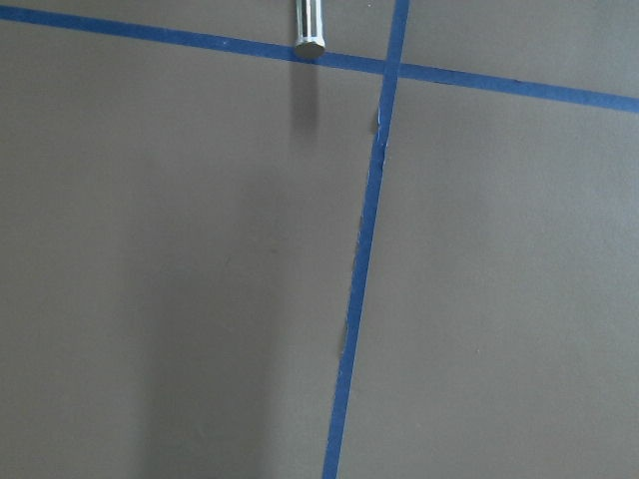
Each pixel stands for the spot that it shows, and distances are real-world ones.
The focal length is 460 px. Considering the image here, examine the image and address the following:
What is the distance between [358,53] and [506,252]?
0.17m

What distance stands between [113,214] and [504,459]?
1.054 ft

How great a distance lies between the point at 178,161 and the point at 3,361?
0.613ft

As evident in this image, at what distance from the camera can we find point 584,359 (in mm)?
319

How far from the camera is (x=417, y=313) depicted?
12.61 inches

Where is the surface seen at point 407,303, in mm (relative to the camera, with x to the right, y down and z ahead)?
(60, 46, 320)

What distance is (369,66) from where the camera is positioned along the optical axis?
1.056 feet

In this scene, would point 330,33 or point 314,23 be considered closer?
point 314,23

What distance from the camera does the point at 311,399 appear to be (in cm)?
32.1

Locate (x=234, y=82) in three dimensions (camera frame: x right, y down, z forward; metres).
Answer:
(-0.061, -0.109, 0.323)

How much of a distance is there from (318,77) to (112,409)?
10.74 inches

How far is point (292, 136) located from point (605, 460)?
0.31 meters

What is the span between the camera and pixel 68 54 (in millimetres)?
324

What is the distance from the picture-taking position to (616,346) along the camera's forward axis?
1.046 feet

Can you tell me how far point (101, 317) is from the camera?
322 mm

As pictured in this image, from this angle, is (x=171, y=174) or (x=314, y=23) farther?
(x=171, y=174)

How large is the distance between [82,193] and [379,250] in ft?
0.69

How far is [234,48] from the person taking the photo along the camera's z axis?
32.2 cm

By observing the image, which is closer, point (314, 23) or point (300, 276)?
point (314, 23)

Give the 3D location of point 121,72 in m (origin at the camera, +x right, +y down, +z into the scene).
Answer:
(-0.140, -0.116, 0.323)

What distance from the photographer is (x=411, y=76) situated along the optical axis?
0.32 meters
